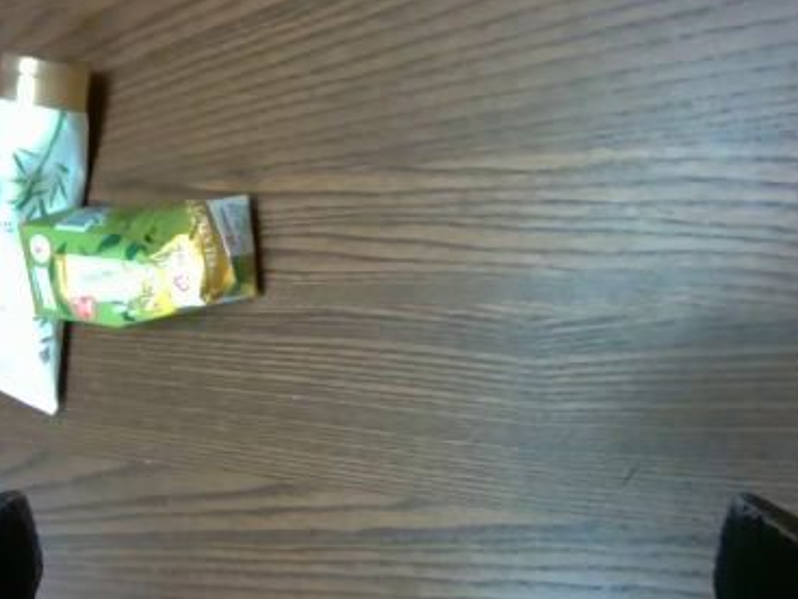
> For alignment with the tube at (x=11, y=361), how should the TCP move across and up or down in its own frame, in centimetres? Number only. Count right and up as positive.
(-22.7, -15.9)
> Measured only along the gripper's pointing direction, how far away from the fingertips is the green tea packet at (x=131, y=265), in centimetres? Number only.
25.4
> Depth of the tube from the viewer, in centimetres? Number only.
43.6
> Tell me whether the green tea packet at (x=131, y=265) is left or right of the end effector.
left
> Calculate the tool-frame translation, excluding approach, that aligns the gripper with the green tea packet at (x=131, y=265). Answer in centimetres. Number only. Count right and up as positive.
(-12.5, -7.3)
